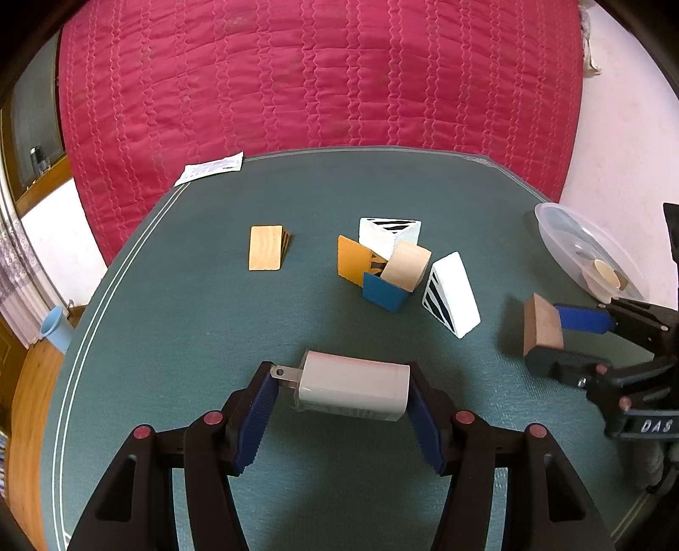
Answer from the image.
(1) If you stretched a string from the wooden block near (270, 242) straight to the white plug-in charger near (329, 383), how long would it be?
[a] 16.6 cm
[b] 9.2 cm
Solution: [a] 16.6 cm
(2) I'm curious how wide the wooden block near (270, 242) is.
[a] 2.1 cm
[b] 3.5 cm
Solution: [b] 3.5 cm
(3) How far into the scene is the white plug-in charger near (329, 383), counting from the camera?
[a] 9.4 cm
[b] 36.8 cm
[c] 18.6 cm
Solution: [a] 9.4 cm
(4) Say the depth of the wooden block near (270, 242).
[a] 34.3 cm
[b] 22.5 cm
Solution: [b] 22.5 cm
